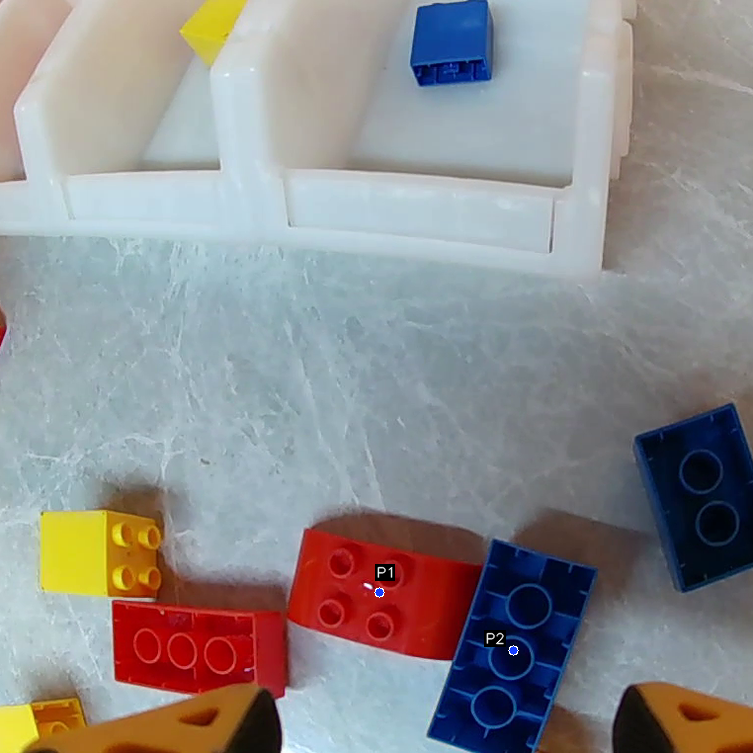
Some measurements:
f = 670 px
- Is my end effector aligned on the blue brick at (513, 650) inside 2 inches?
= no
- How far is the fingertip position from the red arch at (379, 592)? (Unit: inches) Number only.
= 4.2
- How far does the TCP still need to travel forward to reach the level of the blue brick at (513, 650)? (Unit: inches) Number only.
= 2.5
